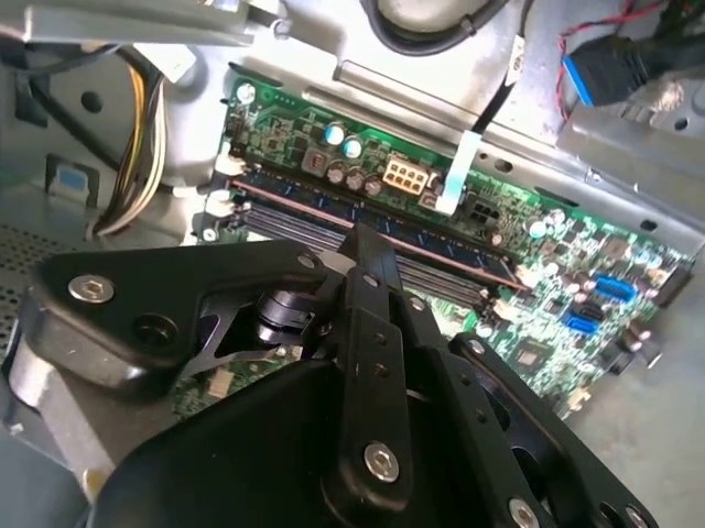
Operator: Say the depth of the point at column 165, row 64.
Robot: Around 16.5 centimetres
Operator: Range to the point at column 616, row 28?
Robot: Around 16.0 centimetres
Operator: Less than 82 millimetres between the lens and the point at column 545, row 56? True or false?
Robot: False
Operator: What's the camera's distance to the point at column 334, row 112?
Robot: Around 19.3 centimetres
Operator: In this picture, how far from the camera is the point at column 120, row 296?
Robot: Around 7.1 centimetres
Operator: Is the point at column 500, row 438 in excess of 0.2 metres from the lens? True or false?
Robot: False
